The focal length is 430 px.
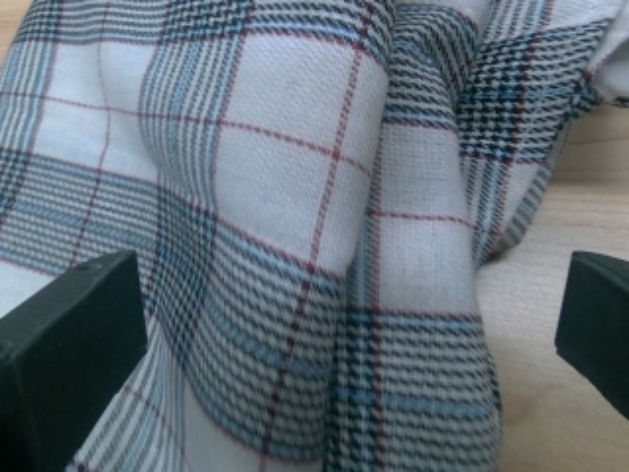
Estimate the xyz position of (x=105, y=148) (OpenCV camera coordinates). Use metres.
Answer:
(-0.066, -0.028, 0.134)

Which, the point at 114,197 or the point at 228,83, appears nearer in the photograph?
the point at 228,83

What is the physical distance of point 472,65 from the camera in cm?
11.3

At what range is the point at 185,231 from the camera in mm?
105

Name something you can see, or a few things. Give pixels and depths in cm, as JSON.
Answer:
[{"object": "folded plaid cloth", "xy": [272, 215], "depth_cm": 8.0}]

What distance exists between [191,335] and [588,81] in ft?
0.369

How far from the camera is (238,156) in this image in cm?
8.5

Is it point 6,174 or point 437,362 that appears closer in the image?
point 437,362

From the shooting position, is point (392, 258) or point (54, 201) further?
point (54, 201)

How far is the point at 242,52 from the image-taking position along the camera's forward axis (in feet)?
0.297

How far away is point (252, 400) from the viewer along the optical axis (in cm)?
7.7

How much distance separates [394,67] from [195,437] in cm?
8.7

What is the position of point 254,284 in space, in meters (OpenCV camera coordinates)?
(-0.011, 0.009, 0.079)

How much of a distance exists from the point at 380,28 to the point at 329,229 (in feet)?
0.129

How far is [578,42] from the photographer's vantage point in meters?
0.104

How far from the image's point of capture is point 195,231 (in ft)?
0.326

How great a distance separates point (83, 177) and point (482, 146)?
0.120 meters

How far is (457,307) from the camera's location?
8.5cm
